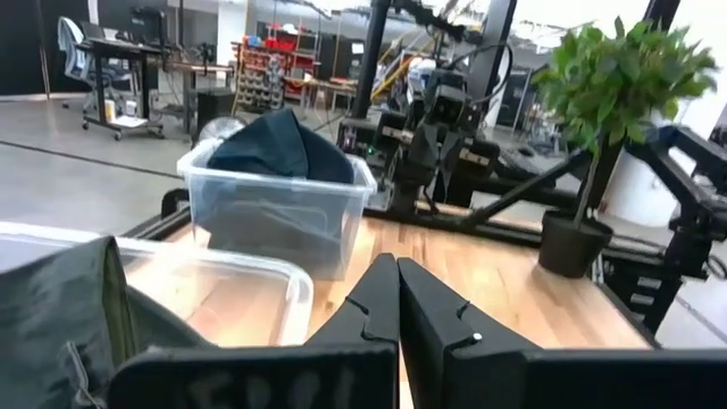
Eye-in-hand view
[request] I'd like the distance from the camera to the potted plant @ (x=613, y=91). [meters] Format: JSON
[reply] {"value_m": 0.573}
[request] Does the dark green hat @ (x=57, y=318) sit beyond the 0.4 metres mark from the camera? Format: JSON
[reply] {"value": false}
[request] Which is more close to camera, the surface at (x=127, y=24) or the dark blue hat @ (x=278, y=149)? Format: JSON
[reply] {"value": "dark blue hat @ (x=278, y=149)"}
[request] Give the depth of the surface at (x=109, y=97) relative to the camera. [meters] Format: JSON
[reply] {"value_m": 3.593}
